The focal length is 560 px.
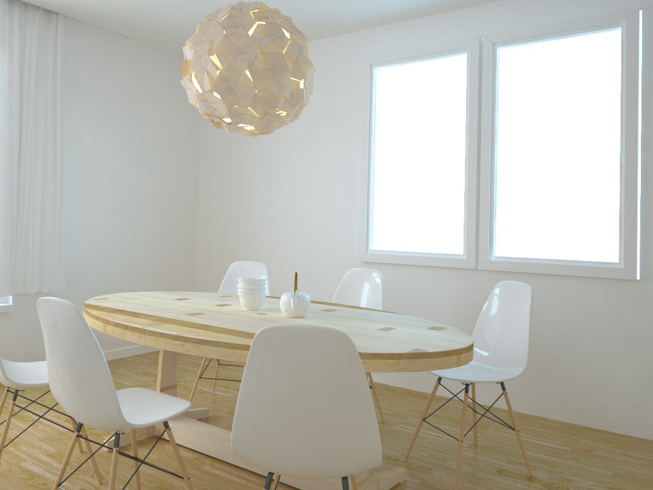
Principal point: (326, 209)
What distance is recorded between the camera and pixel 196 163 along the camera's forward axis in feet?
17.9

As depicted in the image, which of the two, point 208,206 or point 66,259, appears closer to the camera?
point 66,259

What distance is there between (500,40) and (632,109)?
0.95 m

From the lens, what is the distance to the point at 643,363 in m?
3.23

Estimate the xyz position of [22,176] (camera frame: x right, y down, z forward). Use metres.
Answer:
(-2.17, -0.23, 4.02)

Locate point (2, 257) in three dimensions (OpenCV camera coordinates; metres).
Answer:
(-2.23, 0.33, 3.88)

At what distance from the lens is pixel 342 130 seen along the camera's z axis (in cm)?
451

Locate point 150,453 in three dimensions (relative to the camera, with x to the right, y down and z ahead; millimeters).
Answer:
(-878, 1222, 2821)

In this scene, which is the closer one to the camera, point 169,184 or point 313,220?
point 313,220

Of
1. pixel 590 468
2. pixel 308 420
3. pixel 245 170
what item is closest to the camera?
pixel 308 420

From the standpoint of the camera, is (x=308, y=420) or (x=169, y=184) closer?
(x=308, y=420)

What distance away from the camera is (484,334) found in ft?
9.82

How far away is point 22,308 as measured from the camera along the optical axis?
4.11 metres

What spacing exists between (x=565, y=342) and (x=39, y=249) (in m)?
3.65

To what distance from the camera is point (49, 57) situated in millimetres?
4219

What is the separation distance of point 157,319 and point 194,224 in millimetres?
2987

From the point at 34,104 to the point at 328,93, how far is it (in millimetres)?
2204

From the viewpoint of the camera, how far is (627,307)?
329cm

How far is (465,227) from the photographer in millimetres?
3847

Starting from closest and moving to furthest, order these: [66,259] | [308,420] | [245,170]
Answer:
[308,420]
[66,259]
[245,170]

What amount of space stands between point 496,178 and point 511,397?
143cm

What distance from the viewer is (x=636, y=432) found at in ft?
10.6

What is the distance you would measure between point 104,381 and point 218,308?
1.07 metres
